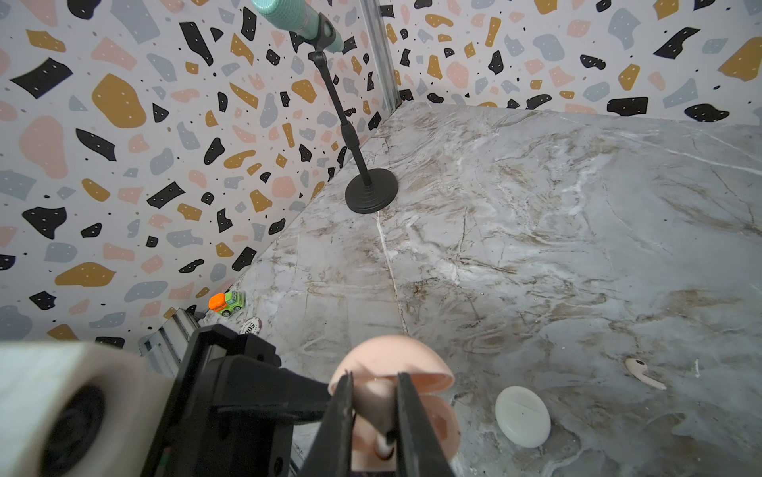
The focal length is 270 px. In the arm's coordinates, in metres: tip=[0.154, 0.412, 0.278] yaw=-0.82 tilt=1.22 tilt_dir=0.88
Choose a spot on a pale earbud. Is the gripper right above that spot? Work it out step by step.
Pale earbud: pixel (374, 406)
Where the gripper would land: (457, 456)
Offset right in the picture ≈ 0.002 m
Offset up in the picture ≈ -0.006 m (measured in the arm's xy plane; from this camera angle, the point appears above the landing spot)
Picture right, in the arm's axes = (cos(yaw), sin(yaw)) = (cos(-0.82), sin(-0.82)) = (0.682, -0.731)
Picture up, in the arm's axes = (-sin(yaw), cos(yaw)) = (0.731, 0.682)
Move = offset right * picture right + offset up * picture up = 0.002 * (0.682, -0.731) + (-0.006) * (0.731, 0.682) = (-0.003, -0.006) m
Goal = tip + move = (0.154, 0.412) + (-0.003, -0.006) = (0.151, 0.406) m
Length of the move = sqrt((-0.003)^2 + (-0.006)^2) = 0.007 m
Lined up (within 0.02 m)? 0.007 < 0.02, so yes
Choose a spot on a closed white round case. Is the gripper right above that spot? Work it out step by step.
Closed white round case: pixel (522, 416)
Where the gripper would land: (457, 456)
Offset right in the picture ≈ 0.072 m
Offset up in the picture ≈ 0.026 m
Picture right, in the arm's axes = (cos(yaw), sin(yaw)) = (cos(-0.82), sin(-0.82)) = (0.682, -0.731)
Picture up, in the arm's axes = (-sin(yaw), cos(yaw)) = (0.731, 0.682)
Move = offset right * picture right + offset up * picture up = 0.072 * (0.682, -0.731) + 0.026 * (0.731, 0.682) = (0.068, -0.035) m
Goal = tip + move = (0.154, 0.412) + (0.068, -0.035) = (0.222, 0.377) m
Length of the move = sqrt(0.068^2 + (-0.035)^2) = 0.076 m
Lined up (within 0.02 m)? 0.076 >= 0.02, so no
